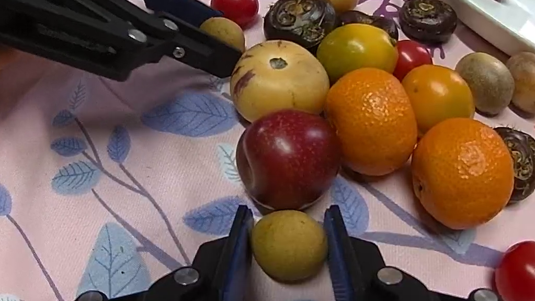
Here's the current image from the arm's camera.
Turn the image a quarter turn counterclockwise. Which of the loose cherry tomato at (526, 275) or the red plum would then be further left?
the red plum
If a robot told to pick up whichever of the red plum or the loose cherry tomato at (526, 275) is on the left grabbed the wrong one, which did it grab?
the loose cherry tomato
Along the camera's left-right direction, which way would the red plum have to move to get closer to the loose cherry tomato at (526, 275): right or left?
right
